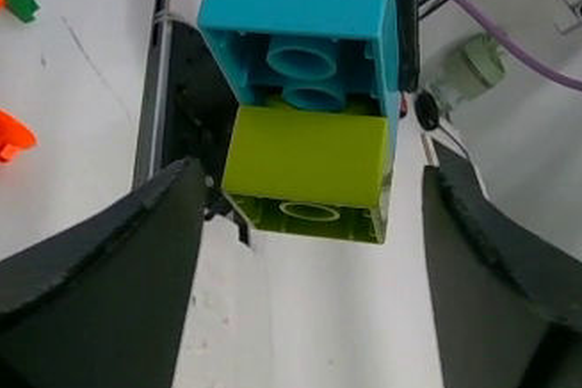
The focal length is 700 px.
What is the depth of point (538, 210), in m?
1.56
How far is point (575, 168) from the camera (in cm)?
148.3
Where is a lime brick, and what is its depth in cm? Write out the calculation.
Location: (307, 171)
Opposite edges: (226, 166), (384, 180)
Span in pixels = √((384 − 226)² + (180 − 166)²) = 159 px
Actual span ≈ 3.0 cm
Distance from the camera = focal length × actual span / span in pixels = 700 × 3.0 / 159 = 13.2 cm
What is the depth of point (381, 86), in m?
0.13
